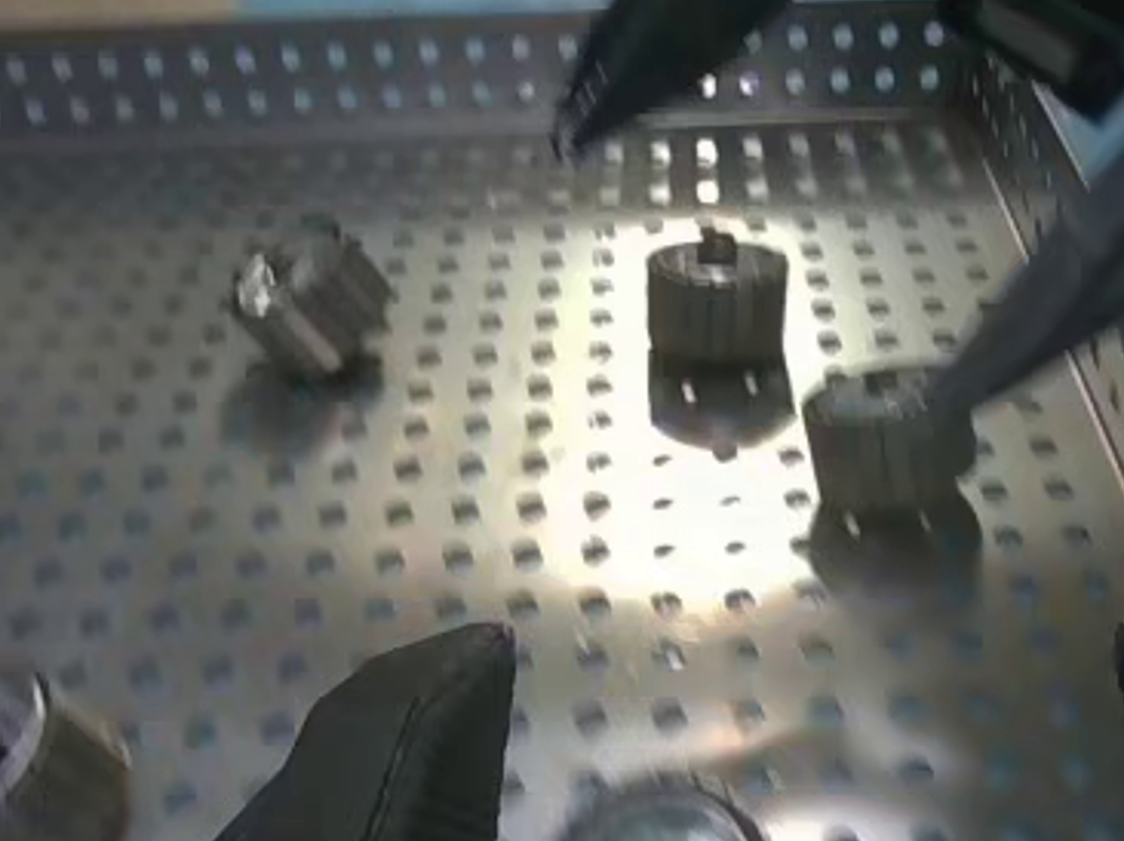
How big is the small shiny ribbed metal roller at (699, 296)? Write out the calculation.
Actual size ≈ 3.3 cm
Opposite edges: (649, 296), (784, 296)
Size in pixels = 784 − 649 = 135 px
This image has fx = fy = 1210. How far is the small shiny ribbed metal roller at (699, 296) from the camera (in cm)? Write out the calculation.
Distance = focal length × actual size / size in pixels = 1210 × 3.3 / 135 = 29.6 cm
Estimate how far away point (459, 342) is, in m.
0.312
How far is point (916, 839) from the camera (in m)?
0.203
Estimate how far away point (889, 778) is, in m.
0.211
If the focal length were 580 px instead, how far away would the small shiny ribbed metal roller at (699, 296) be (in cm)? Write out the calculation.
Distance = focal length × actual size / size in pixels = 580 × 3.3 / 135 = 14.2 cm
